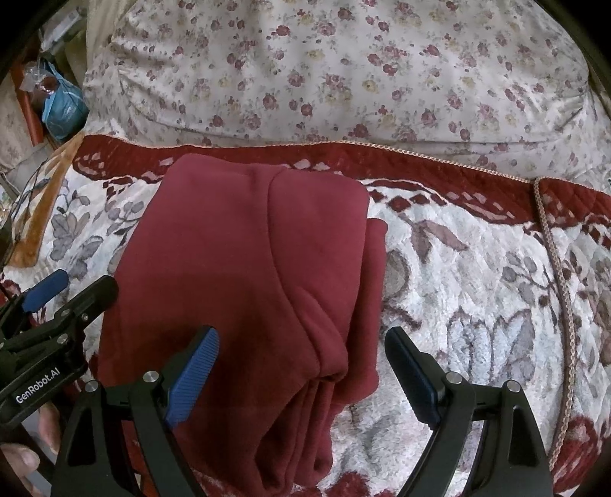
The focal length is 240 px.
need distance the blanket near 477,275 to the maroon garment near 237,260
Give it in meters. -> approx. 0.218 meters
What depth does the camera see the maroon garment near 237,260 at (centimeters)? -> approx. 13.7 centimeters
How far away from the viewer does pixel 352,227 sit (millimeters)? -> approx. 149 millimeters
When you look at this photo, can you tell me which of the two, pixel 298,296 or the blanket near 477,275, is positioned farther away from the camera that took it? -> the blanket near 477,275
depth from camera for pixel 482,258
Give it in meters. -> approx. 0.196 meters
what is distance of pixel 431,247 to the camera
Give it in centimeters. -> approx. 20.4 centimeters
